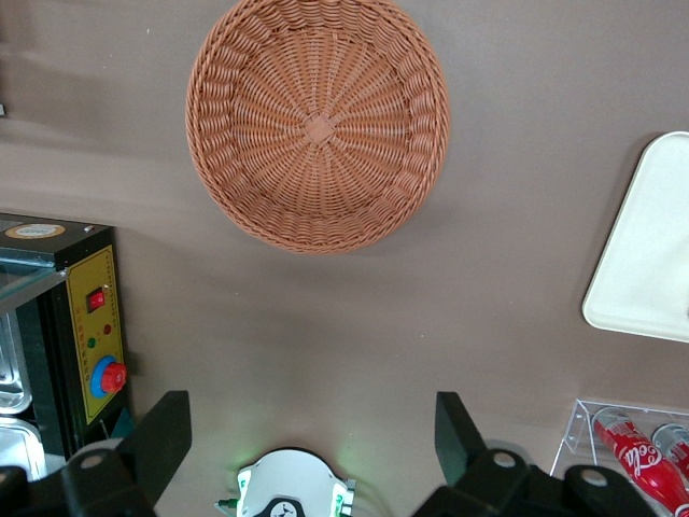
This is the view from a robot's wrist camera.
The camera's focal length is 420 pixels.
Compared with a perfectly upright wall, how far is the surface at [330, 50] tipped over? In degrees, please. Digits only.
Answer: 87
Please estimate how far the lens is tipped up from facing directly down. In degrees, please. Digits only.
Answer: 21
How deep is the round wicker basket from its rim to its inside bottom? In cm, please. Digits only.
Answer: 4.5
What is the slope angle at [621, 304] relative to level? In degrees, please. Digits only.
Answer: 0
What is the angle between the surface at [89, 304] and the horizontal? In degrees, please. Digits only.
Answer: 89
